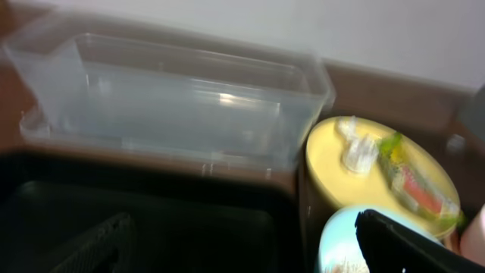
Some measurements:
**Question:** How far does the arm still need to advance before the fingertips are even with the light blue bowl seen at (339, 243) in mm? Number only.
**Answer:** 89

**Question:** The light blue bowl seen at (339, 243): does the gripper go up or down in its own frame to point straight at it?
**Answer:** down

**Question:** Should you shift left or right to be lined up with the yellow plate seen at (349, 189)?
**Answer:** right

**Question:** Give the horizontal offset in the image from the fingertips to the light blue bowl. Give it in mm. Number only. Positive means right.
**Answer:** 88

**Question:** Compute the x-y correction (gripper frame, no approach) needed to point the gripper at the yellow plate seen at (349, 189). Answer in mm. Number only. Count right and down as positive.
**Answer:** (127, 115)

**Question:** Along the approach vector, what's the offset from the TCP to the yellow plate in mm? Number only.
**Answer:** 166

